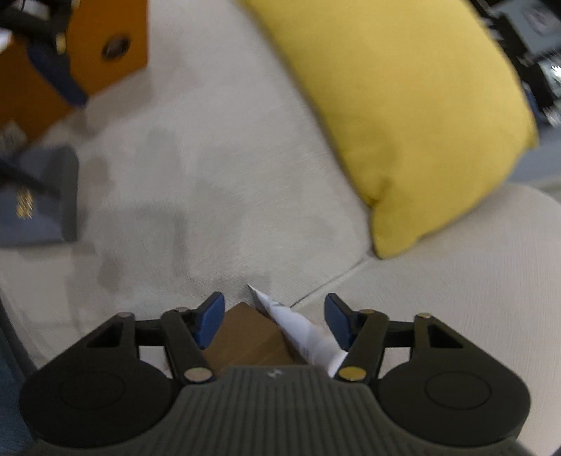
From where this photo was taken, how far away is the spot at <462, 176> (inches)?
8.8 in
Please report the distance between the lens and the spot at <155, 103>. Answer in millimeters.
193 mm
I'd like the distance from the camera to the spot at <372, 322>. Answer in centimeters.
8.6 cm
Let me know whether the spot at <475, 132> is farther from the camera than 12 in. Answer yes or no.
no
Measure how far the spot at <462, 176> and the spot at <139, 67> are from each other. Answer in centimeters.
34.0 cm
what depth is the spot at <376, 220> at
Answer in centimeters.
27.1 cm
